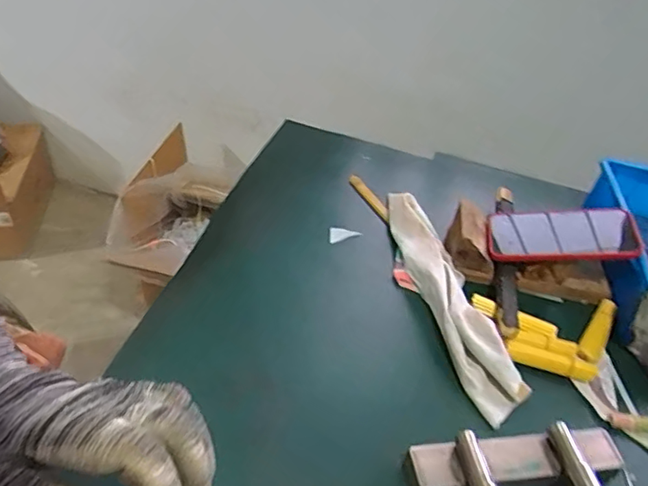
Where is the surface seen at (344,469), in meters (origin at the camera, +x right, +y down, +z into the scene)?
(0.019, 0.207, 0.483)

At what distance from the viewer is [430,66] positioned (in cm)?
131.8

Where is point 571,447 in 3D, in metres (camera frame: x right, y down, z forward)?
(0.219, 0.181, 0.466)

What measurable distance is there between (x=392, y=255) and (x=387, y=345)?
130 millimetres

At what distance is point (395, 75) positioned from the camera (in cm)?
140.1

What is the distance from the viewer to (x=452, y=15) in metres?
1.202

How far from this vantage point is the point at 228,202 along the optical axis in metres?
0.739

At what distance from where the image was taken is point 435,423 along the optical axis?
512 millimetres

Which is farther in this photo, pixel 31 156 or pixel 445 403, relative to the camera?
pixel 31 156

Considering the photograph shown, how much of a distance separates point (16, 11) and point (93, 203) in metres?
0.572

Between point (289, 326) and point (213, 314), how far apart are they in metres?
0.086

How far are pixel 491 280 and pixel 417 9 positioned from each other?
821mm

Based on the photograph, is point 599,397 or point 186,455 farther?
point 599,397

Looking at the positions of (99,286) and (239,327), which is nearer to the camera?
(239,327)

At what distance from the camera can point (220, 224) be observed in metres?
0.700

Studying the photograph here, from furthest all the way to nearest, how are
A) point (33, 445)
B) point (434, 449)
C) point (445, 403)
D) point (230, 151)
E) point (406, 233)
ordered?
point (230, 151), point (406, 233), point (445, 403), point (434, 449), point (33, 445)

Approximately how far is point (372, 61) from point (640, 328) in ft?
3.382

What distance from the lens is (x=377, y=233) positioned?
2.302 feet

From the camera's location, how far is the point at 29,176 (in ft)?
4.985

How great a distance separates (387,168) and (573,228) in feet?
0.923

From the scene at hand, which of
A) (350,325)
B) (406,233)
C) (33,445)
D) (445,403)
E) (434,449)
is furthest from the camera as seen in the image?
(406,233)

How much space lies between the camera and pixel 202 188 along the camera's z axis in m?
1.280

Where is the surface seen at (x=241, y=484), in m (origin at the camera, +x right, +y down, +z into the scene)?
(-0.073, 0.213, 0.466)
